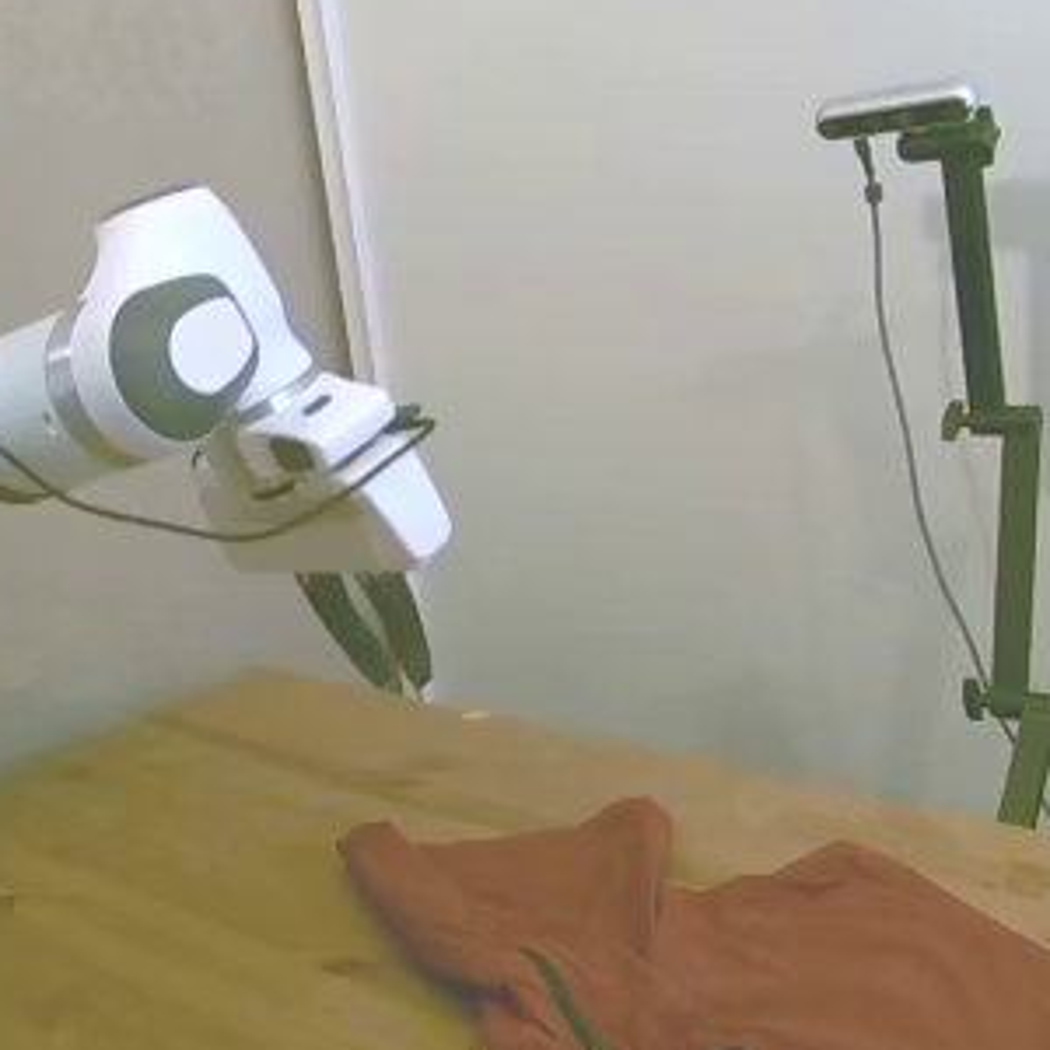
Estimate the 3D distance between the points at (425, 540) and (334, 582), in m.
0.118
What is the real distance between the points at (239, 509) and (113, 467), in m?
0.152
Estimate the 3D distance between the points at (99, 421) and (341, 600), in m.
0.235
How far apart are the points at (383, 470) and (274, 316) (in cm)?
11.3
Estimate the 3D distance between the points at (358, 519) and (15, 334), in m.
0.220
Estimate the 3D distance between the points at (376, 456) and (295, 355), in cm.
8.2
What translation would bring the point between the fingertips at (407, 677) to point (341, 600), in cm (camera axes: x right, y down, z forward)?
-4.3, -5.2, -1.8
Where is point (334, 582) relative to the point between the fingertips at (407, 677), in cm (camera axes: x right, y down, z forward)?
-4.7, -6.4, -2.1
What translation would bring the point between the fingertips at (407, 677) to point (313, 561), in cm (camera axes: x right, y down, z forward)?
-5.9, -7.8, -4.1
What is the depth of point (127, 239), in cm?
76.8
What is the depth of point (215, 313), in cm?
75.1
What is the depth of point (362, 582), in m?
0.877
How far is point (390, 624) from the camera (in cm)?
88.4
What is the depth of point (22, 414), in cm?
75.1
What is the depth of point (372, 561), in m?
0.844
